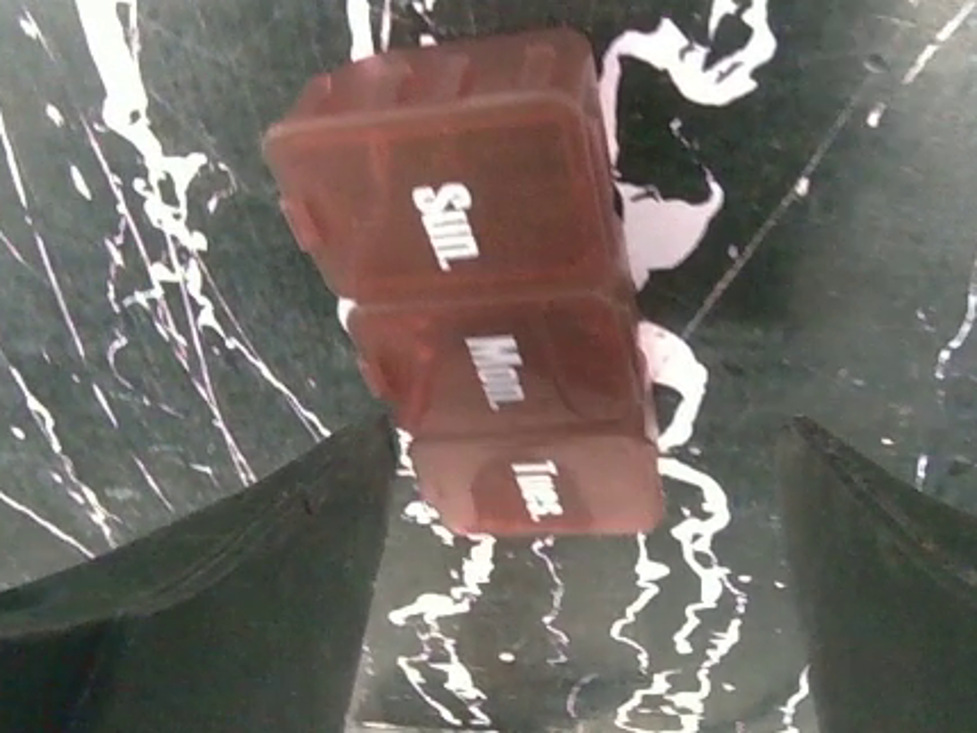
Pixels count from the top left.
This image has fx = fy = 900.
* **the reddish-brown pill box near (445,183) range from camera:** 4 in
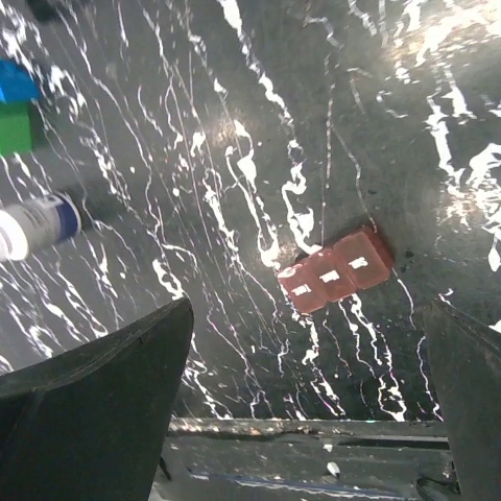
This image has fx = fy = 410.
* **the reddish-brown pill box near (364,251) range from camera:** 11 in
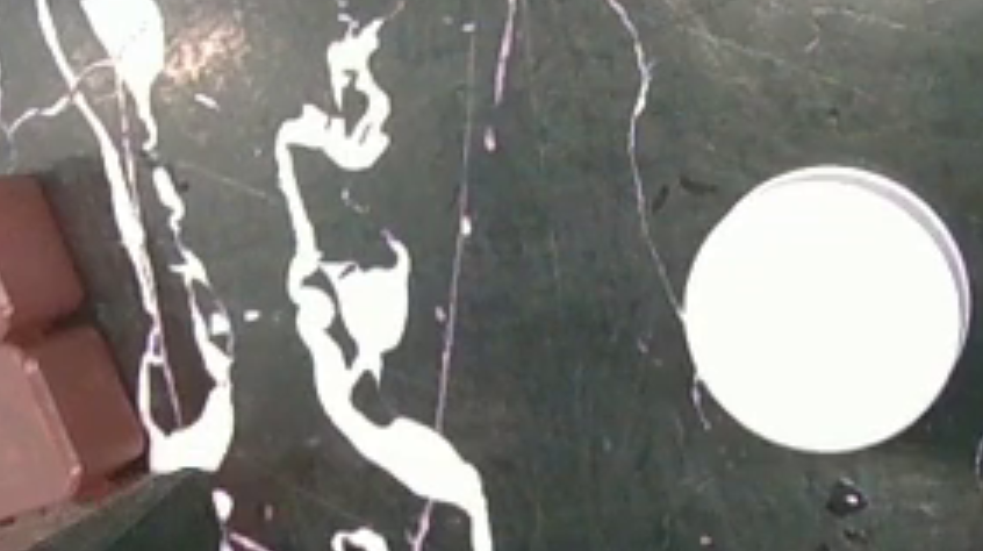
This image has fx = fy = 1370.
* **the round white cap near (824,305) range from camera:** 7 in
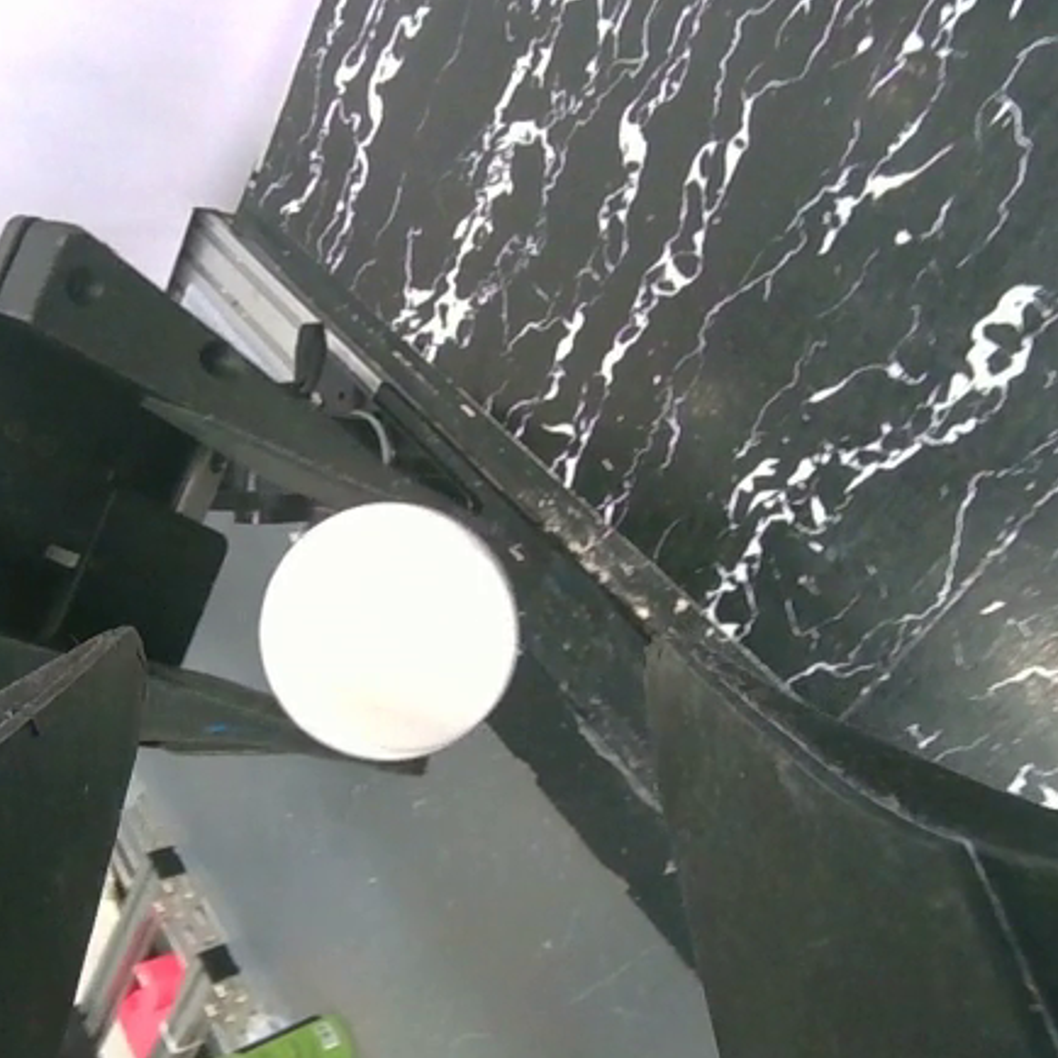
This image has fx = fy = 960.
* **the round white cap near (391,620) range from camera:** 7 in
